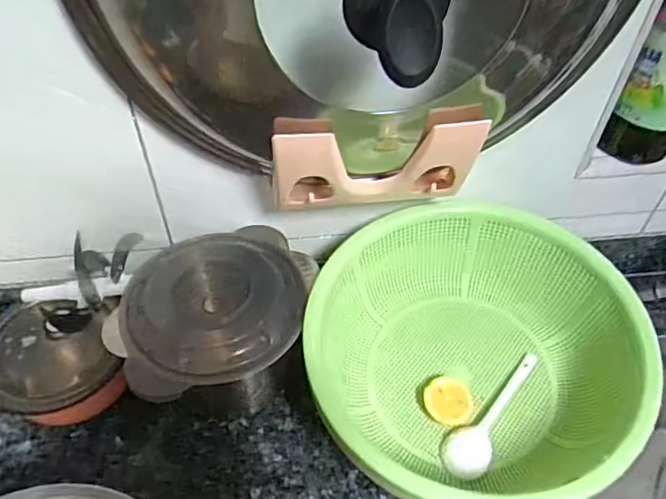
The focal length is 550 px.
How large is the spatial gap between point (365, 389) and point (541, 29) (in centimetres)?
39.4

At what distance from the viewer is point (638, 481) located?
86.1 cm

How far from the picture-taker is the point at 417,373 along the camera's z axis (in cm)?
63.1

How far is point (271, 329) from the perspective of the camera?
0.541 metres

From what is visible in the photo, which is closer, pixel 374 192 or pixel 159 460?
pixel 374 192

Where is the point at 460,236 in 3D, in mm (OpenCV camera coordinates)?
(150, -15, 656)

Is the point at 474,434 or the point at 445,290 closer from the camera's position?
the point at 474,434

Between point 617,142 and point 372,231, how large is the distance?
31.1 cm

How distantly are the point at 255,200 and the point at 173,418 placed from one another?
26.3cm

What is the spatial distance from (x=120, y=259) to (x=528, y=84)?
1.432 feet

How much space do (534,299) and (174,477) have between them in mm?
449

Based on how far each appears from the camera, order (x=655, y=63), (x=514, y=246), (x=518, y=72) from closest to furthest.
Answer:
(x=518, y=72) < (x=655, y=63) < (x=514, y=246)

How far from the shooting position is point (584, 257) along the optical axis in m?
0.603

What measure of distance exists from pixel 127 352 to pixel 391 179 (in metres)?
0.298

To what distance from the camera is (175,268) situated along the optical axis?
0.564m

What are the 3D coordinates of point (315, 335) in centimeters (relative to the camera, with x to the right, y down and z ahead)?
(-1.7, 8.5, 54.3)

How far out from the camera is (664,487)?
83.6cm

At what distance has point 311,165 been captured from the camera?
1.555 feet

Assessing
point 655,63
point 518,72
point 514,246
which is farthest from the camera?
point 514,246

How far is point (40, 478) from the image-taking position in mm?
581

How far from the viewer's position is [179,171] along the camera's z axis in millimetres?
637

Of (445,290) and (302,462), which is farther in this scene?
(445,290)

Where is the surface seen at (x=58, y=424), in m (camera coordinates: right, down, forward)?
(-0.301, 0.192, 0.609)
